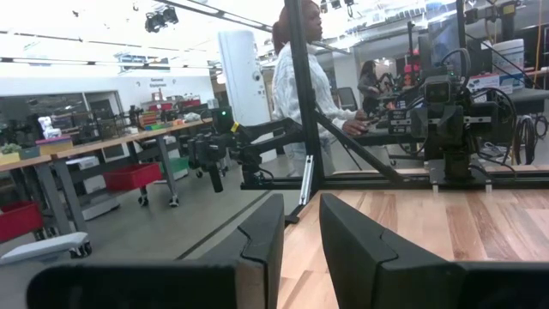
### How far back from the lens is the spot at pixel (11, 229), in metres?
2.088 m

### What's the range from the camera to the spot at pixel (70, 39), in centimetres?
436.0 cm

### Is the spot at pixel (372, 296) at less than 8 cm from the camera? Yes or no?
yes

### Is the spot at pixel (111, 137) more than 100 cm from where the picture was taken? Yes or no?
yes

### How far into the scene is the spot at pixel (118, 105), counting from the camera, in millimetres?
4873 mm

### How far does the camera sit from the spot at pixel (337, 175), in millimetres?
878 mm

